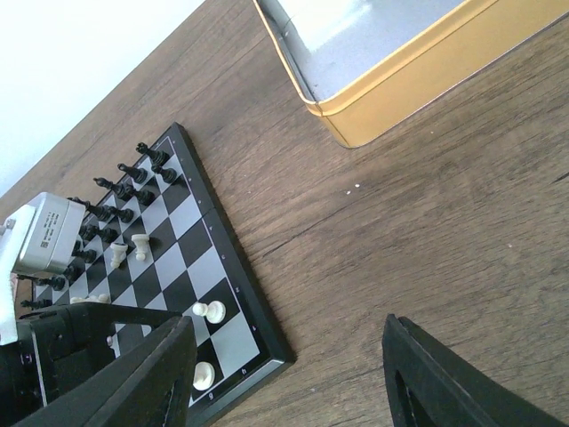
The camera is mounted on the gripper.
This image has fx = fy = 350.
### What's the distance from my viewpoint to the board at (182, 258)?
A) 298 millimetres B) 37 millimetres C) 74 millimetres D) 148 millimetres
A

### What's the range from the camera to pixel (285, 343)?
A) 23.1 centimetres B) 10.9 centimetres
A

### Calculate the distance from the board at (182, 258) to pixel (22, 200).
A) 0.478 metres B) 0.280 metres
A

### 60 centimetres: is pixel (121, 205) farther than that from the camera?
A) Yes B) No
B

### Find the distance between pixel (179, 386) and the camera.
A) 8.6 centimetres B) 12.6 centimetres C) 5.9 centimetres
A

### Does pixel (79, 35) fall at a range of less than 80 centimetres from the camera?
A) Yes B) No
A

